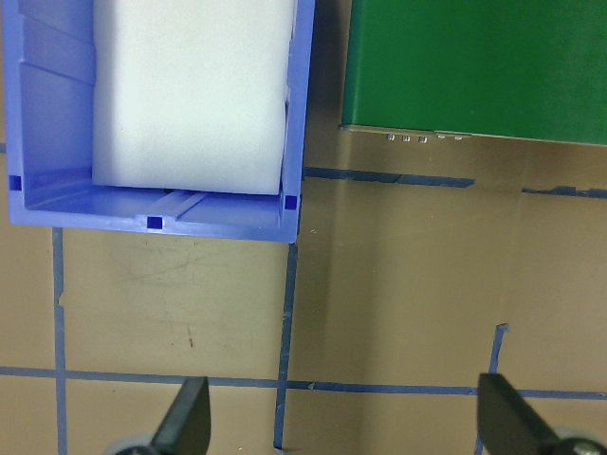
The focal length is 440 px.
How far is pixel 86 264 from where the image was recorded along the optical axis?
45.7cm

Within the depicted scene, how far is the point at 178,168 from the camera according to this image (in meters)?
0.407

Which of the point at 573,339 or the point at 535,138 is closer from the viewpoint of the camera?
the point at 535,138

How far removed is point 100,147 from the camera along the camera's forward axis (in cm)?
39.9

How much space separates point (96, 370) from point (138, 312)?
3.32 inches

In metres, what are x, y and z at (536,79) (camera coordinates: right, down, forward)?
(0.193, -0.126, 0.369)

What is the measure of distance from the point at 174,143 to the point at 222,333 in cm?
20.9

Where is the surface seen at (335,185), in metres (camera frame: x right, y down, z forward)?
(0.029, -0.044, 0.451)

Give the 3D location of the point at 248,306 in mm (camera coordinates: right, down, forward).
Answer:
(-64, 85, 473)

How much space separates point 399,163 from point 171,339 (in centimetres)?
30.8

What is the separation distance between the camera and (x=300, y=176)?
0.312 metres

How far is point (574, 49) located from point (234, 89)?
0.292 metres

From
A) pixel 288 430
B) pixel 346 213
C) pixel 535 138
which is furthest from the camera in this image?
pixel 288 430

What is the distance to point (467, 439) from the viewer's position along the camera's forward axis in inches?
20.36

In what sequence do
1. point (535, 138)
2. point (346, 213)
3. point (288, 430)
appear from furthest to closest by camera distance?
1. point (288, 430)
2. point (346, 213)
3. point (535, 138)

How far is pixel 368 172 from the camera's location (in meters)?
0.450

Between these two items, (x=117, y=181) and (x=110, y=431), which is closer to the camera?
(x=117, y=181)

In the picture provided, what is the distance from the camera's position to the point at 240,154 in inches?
16.07

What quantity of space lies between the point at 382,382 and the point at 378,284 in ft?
0.383

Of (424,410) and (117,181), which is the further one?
(424,410)

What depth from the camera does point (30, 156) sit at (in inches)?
12.10

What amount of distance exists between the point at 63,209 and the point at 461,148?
1.201 feet

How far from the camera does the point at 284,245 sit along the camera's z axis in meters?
0.462
